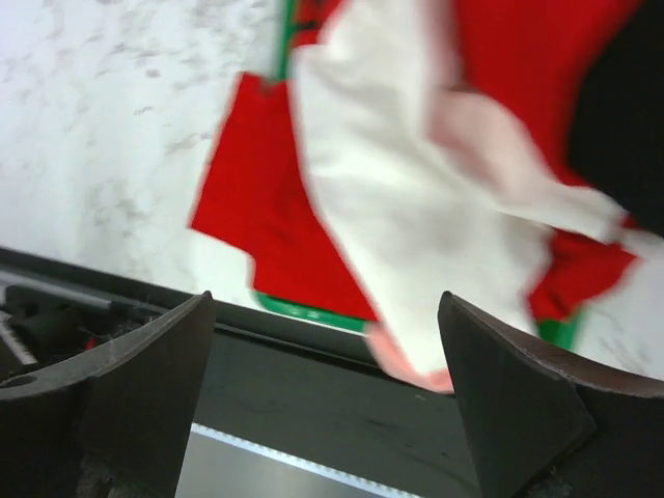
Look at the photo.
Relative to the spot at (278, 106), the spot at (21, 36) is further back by 85 millimeters.
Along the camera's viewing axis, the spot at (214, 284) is 419 millimeters out.
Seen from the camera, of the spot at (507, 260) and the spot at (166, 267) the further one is the spot at (166, 267).
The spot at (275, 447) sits 430 millimeters from the camera.
